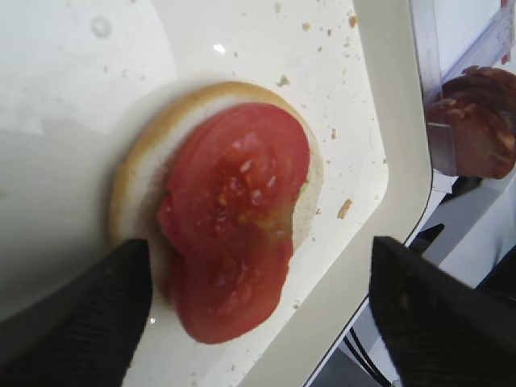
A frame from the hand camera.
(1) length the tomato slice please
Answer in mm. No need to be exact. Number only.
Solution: 85
